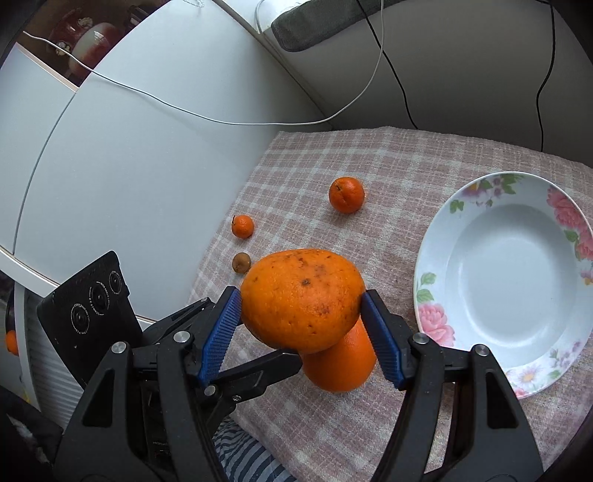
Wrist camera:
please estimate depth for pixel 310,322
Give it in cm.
10.0 cm

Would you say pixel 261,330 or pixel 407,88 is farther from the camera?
Pixel 407,88

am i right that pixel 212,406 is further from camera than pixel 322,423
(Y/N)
N

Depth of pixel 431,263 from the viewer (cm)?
15.7 cm

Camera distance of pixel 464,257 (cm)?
15.3 cm

